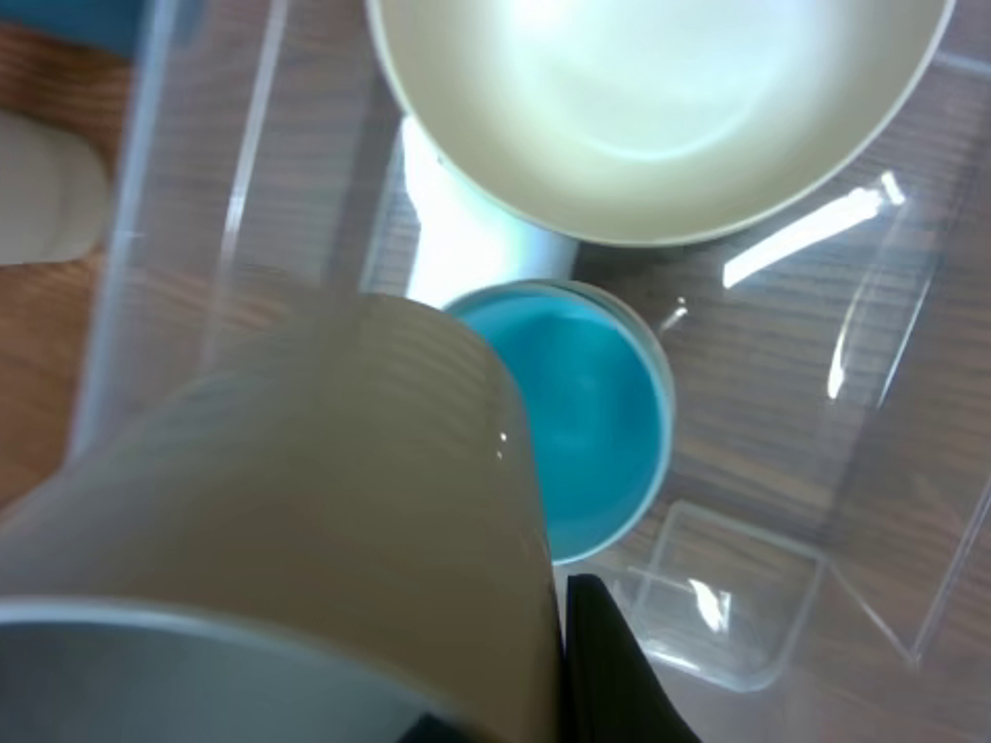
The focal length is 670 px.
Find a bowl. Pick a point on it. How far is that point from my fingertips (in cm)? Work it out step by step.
Where the fingertips would meet: at (544, 614), depth: about 9.5 cm
Bowl: at (645, 116), depth: about 25.6 cm
Ahead = object depth - fingertip depth = 25.6 - 9.5 = 16.1 cm
Right of the fingertips: about 3.8 cm
Down from the fingertips: about -13.1 cm
Straight-line distance = sqrt(ahead^2 + right^2 + down^2) = sqrt(16.1^2 + 3.8^2 + (-13.1)^2) = 21.1 cm
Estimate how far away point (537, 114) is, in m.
0.254
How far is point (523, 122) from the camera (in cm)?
24.9
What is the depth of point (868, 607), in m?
0.295
